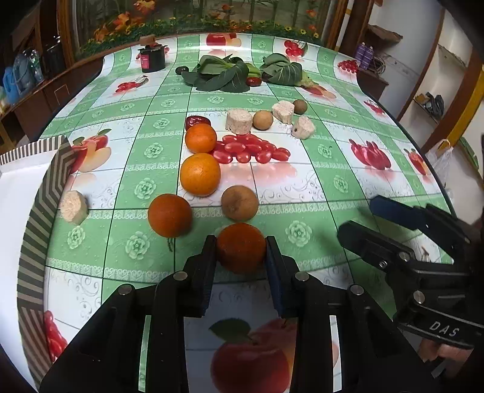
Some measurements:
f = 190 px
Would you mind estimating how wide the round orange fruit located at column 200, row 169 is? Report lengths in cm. 3.1 cm
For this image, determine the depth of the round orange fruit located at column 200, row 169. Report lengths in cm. 13.2 cm
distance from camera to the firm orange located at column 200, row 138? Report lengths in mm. 162 mm
